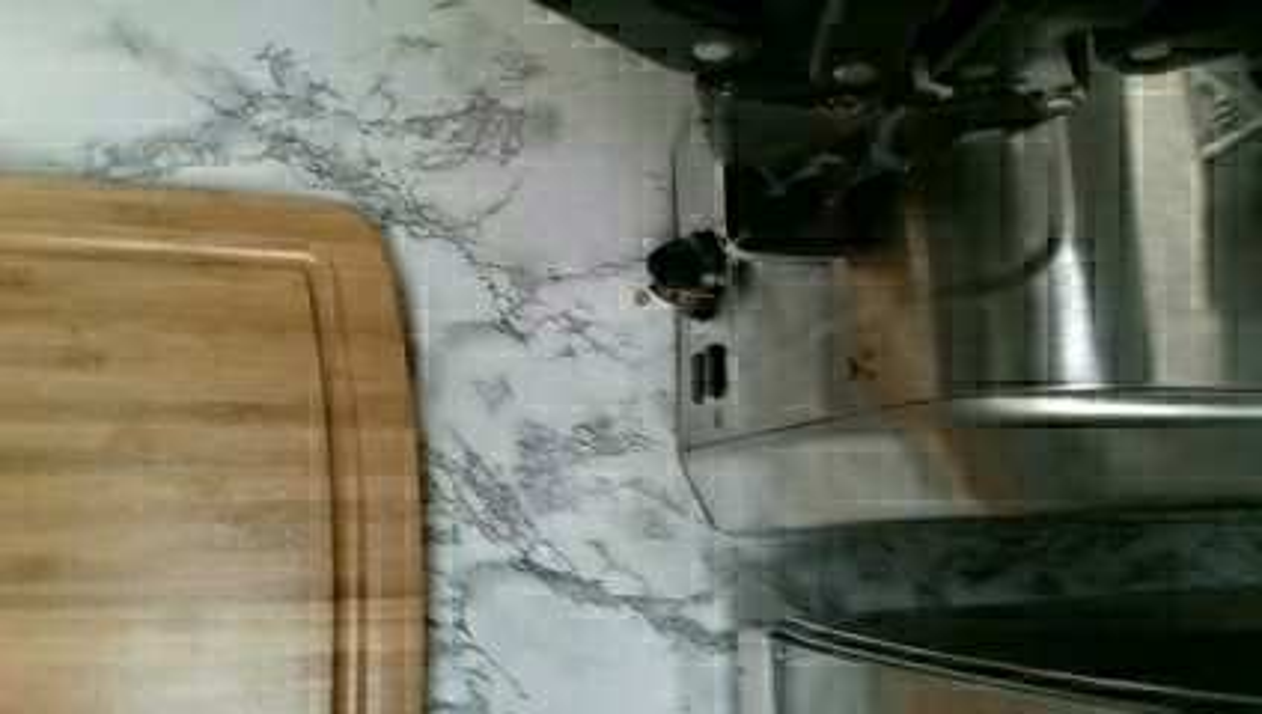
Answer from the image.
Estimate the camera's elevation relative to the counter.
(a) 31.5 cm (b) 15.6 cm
a
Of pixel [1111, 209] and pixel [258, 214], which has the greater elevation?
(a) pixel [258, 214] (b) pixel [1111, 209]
b
